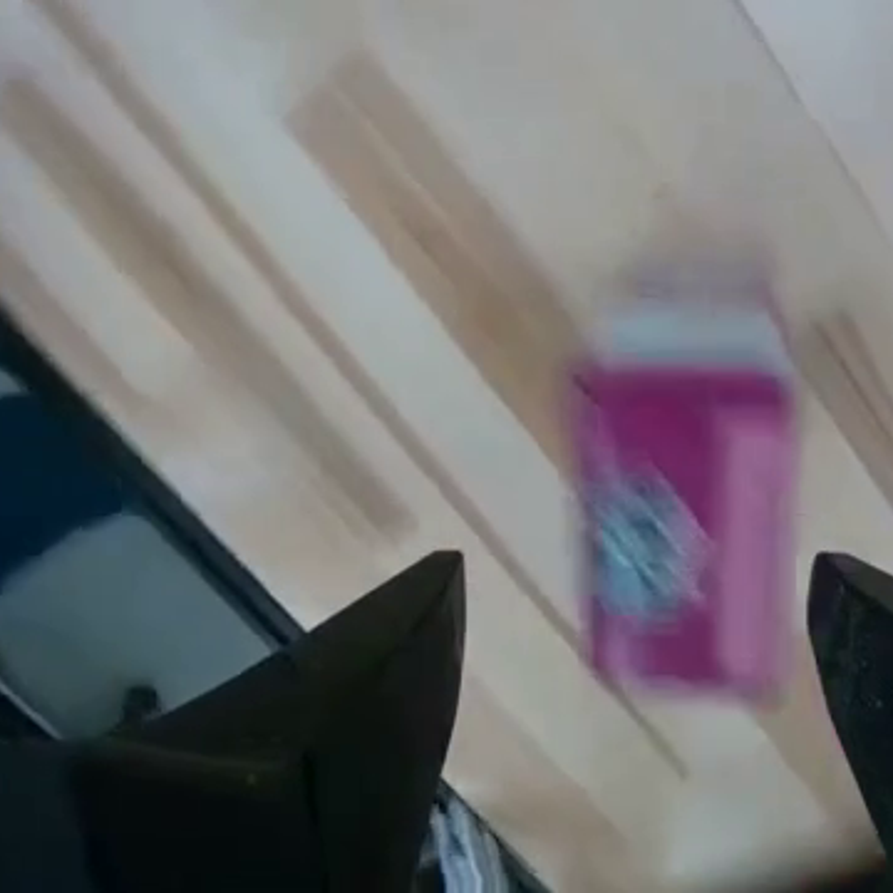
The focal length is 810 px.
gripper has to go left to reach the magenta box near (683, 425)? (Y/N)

N.

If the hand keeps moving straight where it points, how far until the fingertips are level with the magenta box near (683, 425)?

1.8 in.

